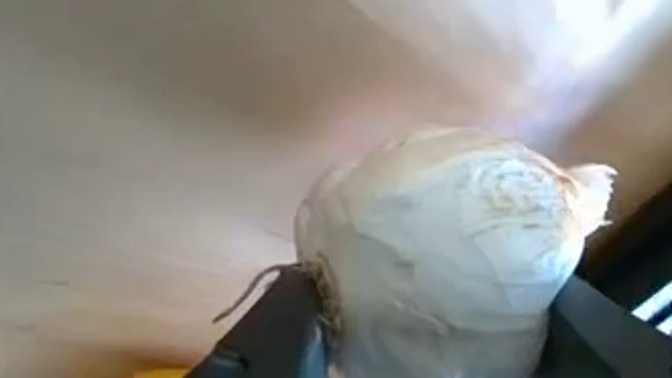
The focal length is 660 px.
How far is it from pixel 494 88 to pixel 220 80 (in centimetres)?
5.1

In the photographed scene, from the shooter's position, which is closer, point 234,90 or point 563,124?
point 234,90

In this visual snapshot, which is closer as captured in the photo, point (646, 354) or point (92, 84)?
point (646, 354)

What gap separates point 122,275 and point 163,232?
0.044 feet

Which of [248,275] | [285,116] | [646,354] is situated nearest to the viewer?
[646,354]

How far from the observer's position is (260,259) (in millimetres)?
138

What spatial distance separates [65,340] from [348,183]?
78 mm

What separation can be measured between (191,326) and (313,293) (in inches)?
2.38

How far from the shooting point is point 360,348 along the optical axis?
94 millimetres

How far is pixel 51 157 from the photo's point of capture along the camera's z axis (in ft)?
0.369

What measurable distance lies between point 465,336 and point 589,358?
1.9 cm

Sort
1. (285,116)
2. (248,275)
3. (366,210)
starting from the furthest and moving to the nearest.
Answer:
1. (248,275)
2. (285,116)
3. (366,210)

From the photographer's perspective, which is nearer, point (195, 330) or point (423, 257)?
point (423, 257)

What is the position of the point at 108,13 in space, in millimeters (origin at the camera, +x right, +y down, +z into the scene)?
(-34, -26, 99)

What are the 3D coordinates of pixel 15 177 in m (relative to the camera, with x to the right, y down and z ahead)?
(-0.054, -0.002, 0.113)

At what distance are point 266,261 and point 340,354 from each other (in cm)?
4.6

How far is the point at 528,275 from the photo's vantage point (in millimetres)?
88

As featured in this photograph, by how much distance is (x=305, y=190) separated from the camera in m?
0.129

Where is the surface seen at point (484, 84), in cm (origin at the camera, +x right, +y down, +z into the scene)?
(2.8, -2.0, 12.3)

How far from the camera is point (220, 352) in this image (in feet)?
0.247

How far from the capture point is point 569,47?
122 mm

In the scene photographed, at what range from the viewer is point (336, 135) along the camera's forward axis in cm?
12.3

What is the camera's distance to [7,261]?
0.124 metres
